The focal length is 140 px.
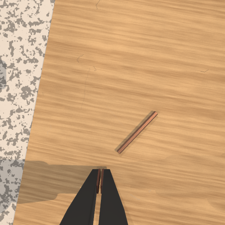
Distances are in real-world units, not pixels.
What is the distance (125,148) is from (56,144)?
0.066 metres

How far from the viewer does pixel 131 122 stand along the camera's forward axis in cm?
13.1

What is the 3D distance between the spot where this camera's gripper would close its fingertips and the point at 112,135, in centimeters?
3.6

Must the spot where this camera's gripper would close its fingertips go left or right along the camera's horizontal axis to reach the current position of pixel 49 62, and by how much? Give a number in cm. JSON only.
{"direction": "left", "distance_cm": 5.0}

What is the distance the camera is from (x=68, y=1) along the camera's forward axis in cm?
13.2

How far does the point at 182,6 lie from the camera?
0.130 meters

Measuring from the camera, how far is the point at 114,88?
13.1 centimetres

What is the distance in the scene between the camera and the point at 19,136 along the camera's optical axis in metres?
0.134

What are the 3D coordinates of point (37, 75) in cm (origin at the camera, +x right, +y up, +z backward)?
(-7.3, 3.6, -13.4)

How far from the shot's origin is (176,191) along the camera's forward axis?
130 millimetres

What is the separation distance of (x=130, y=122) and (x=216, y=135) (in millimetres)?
82

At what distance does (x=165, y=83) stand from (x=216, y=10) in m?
0.083

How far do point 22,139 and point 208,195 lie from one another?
0.609ft

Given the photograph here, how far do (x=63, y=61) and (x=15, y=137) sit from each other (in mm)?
87

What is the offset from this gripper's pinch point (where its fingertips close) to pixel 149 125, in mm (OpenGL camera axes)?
(46, 44, -1)

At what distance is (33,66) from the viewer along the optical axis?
0.134 m

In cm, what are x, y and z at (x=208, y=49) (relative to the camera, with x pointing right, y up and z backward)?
(9.1, 6.0, -13.0)

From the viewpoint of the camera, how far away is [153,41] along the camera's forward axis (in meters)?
0.131

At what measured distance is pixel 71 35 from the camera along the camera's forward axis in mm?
132

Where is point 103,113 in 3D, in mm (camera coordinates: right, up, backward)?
(-8, -1, -131)
